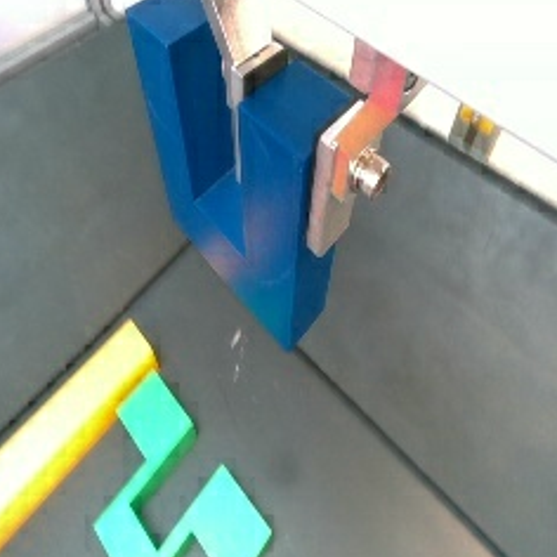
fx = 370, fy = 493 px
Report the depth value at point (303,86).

Along the camera's viewing axis, point (303,86) is 13.8 cm out.

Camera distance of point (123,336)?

The picture puts point (123,336) at a depth of 37.1 cm.

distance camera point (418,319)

The distance between the lens and point (418,319) is 34.8 cm.

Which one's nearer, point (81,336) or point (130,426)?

Weighing point (81,336) against point (130,426) for camera distance, the nearer is point (130,426).

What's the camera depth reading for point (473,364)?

Point (473,364) sits 32.8 cm from the camera.

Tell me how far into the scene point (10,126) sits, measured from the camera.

Point (10,126) sits 35.0 cm from the camera.

